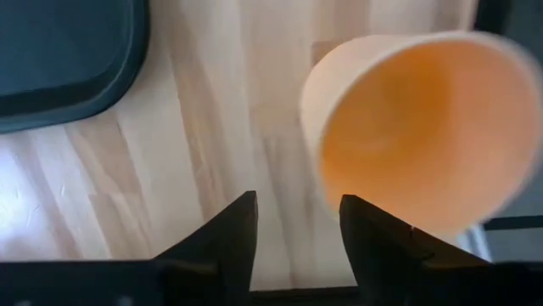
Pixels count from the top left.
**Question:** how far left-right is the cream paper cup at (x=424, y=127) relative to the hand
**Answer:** 9.9 cm right

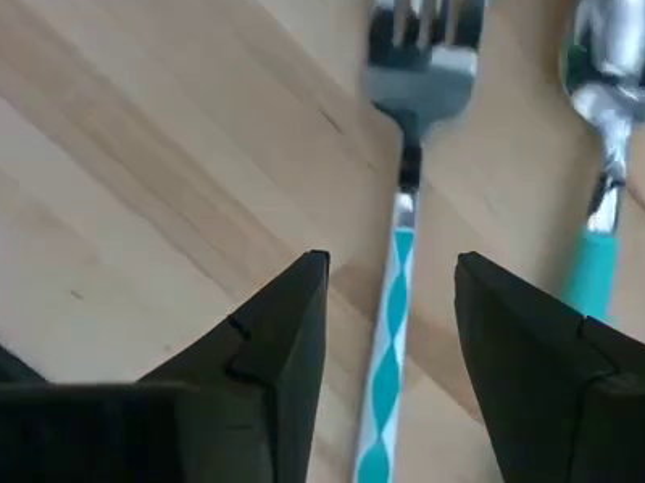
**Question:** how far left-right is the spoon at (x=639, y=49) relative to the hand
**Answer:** 5.7 cm right

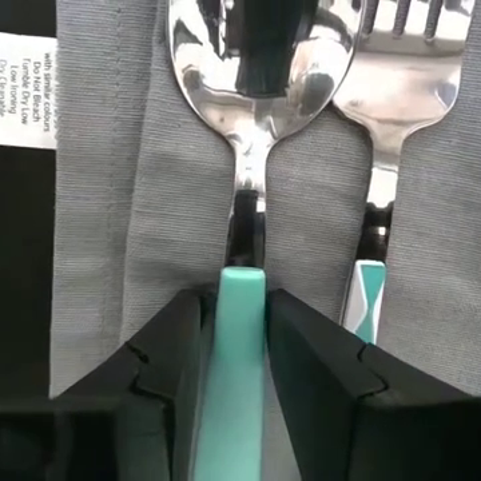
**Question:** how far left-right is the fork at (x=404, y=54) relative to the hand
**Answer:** 3.3 cm right

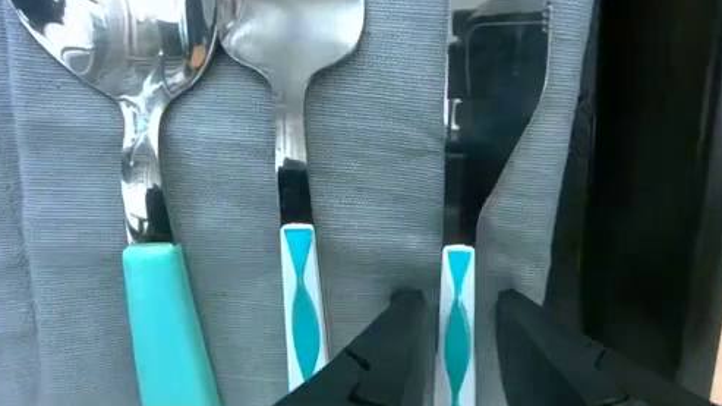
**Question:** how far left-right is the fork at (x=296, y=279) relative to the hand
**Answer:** 3.7 cm left

